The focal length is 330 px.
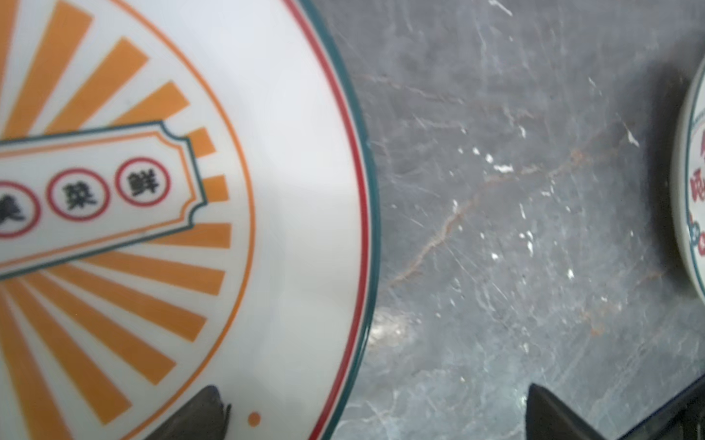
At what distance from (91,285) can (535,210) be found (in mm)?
185

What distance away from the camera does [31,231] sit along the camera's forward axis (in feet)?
0.282

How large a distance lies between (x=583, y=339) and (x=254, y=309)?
0.196 metres

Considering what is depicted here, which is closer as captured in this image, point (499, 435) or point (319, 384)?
point (319, 384)

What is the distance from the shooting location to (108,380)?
9.4cm

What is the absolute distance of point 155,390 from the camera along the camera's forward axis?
0.097 m

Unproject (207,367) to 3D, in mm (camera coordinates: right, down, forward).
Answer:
(-42, 41, 101)

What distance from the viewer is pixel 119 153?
0.092 meters

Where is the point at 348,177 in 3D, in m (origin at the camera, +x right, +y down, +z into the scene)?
(-0.001, -0.013, 0.105)

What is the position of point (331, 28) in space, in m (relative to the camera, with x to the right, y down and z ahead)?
(-0.007, -0.066, 0.121)

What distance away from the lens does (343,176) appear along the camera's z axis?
0.105 metres

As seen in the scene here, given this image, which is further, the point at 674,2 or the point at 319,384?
the point at 674,2

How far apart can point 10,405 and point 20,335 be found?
0.017 metres

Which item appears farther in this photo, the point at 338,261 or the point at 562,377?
the point at 562,377

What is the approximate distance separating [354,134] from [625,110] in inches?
8.24

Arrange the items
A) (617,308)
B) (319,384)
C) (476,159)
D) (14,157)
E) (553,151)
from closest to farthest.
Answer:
(14,157)
(319,384)
(476,159)
(553,151)
(617,308)

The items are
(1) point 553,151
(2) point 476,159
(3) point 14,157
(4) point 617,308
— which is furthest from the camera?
(4) point 617,308

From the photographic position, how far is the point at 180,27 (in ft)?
0.300

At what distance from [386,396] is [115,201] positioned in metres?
0.115

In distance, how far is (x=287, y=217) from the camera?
0.346 ft

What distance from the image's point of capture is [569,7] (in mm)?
175

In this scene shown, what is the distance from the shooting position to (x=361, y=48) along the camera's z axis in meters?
0.126
